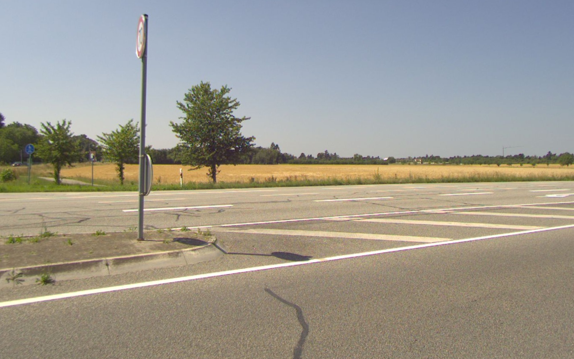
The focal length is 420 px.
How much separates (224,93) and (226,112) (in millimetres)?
2133

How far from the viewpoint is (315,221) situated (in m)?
8.88

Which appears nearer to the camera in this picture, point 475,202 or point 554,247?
point 554,247

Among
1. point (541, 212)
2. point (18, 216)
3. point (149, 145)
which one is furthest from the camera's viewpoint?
point (149, 145)

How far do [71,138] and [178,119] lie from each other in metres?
11.4

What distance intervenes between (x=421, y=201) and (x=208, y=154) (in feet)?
64.5

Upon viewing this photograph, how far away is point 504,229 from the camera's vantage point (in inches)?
345

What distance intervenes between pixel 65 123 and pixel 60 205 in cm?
3006

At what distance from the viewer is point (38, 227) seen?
7.32 meters

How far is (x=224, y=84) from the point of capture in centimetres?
3095

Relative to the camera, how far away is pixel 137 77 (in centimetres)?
606

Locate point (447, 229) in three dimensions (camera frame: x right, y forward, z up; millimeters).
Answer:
(3077, 8525, -917)

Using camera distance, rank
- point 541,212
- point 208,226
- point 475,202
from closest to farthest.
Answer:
point 208,226 → point 541,212 → point 475,202

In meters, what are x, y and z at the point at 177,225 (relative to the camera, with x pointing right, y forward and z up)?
(-1.87, 7.13, -0.74)

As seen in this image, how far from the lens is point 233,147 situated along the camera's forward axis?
1266 inches

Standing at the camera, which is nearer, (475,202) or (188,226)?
(188,226)

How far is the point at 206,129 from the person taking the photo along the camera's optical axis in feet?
98.1

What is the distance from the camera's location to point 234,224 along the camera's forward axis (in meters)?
8.26

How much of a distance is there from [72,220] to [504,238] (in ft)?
26.6

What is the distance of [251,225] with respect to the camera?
8.22 metres

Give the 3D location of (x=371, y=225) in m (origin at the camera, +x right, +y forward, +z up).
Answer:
(1.65, 8.62, -0.87)

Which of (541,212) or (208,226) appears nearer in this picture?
(208,226)

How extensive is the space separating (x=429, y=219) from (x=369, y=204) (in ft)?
8.03
